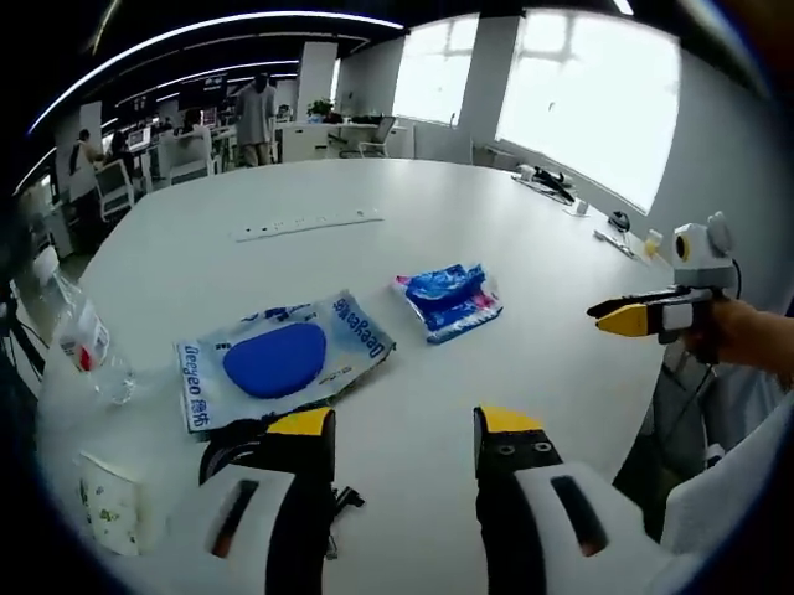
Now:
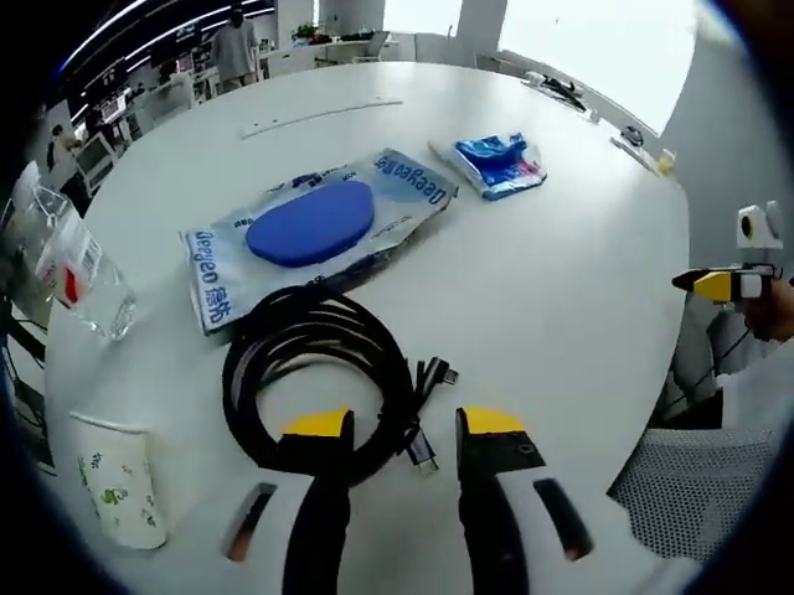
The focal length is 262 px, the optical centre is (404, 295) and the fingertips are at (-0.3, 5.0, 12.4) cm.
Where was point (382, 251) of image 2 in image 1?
[322, 399]
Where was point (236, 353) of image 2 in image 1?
[210, 452]
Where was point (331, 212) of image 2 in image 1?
[289, 354]
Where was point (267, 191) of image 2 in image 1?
[243, 319]
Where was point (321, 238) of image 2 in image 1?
[279, 378]
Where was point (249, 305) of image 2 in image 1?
[222, 422]
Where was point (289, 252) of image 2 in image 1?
[254, 385]
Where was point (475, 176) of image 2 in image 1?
[422, 322]
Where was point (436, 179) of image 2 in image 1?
[377, 333]
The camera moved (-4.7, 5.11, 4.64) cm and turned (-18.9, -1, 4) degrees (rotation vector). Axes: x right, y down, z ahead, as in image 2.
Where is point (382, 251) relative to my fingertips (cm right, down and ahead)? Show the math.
In image 1: (322, 399)
Lens distortion: too large to triangulate
Depth by eye ≈ 17.5 cm
Right of the camera = (x - centre x) * depth / focal length = (382 - 404) * 17.5 / 262 = -1.5 cm
Down from the camera = (y - centre y) * depth / focal length = (251 - 295) * 17.5 / 262 = -2.9 cm
Offset = (right, down, depth) - fingertips = (-1.5, -2.9, 17.5) - (-0.3, 5.0, 12.4) = (-1.2, -7.9, 5.1) cm
Would closing now pinch that exact spot? no
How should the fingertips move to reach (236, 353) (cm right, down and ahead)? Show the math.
In image 1: (210, 452)
Lens distortion: too large to triangulate
Depth by eye ≈ 13.0 cm
Right of the camera ≈ -10.1 cm
Down from the camera ≈ 3.5 cm
Offset = (right, down, depth) - fingertips = (-10.1, 3.5, 13.0) - (-0.3, 5.0, 12.4) = (-9.8, -1.5, 0.6) cm
Would closing now pinch that exact spot? no
